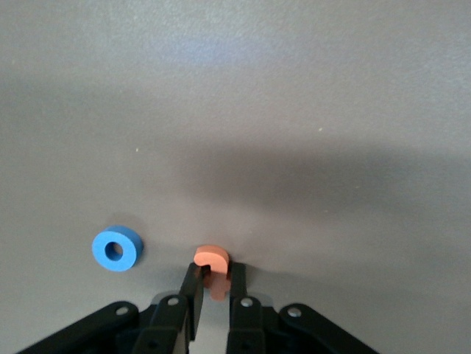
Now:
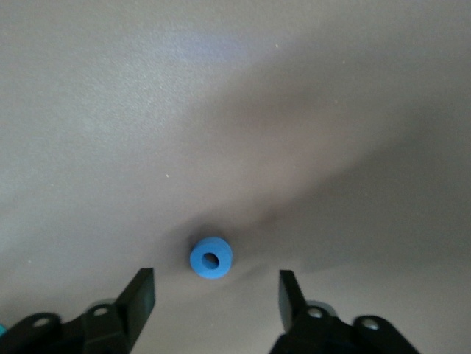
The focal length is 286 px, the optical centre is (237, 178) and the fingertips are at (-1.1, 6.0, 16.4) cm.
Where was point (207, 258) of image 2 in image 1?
[113, 247]
